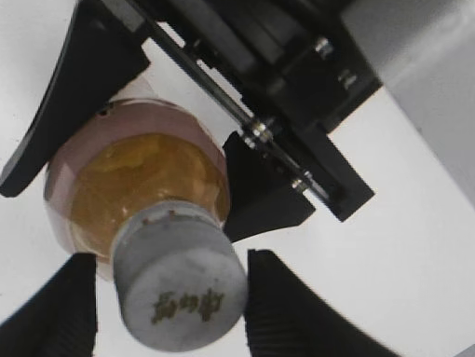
depth of the cap near (174,289)
In cm, please.
=> approximately 10.0 cm
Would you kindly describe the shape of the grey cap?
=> The grey cap is roughly cylindrical.
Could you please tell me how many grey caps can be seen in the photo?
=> There is one grey cap.
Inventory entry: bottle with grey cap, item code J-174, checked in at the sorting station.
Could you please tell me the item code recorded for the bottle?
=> The item code recorded for the bottle is J-174.
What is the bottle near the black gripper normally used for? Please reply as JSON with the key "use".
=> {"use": "holding and storing its contents"}
